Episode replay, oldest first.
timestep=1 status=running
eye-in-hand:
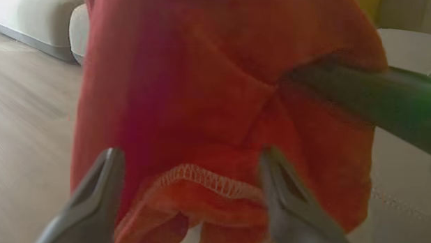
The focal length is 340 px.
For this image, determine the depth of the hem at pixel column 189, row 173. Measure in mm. 142 millimeters, roughly.
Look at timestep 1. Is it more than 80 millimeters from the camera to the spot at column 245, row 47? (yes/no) Yes
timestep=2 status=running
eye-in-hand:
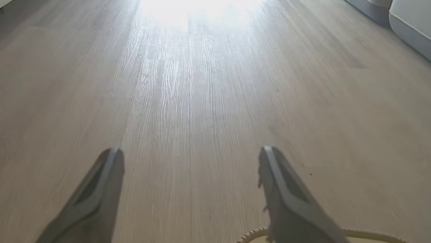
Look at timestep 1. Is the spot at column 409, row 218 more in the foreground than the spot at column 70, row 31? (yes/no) Yes
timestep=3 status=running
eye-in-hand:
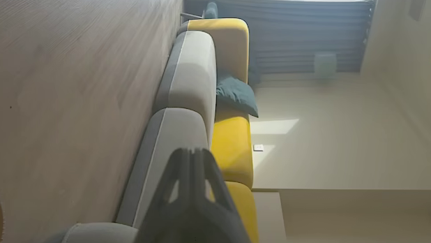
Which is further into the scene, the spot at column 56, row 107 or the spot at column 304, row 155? That would be the spot at column 304, row 155.
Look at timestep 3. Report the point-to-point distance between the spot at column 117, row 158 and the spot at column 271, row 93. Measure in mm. That's roughly 2600 millimeters.
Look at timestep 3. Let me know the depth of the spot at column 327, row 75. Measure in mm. It's about 3931 millimeters away.
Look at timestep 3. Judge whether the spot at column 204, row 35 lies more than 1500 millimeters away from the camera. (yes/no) Yes
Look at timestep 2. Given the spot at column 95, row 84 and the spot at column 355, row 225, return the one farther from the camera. My answer is the spot at column 95, row 84.
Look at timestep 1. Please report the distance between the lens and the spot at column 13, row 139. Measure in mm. That's 1141 millimeters.
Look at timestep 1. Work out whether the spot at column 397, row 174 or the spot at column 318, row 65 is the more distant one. The spot at column 397, row 174, I'd say.
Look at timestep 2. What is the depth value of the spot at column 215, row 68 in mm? Depth: 1303 millimeters.
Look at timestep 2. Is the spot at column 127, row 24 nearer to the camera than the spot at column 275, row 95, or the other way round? The nearer one is the spot at column 275, row 95.
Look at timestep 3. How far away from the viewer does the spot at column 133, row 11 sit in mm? Approximately 1715 millimeters.
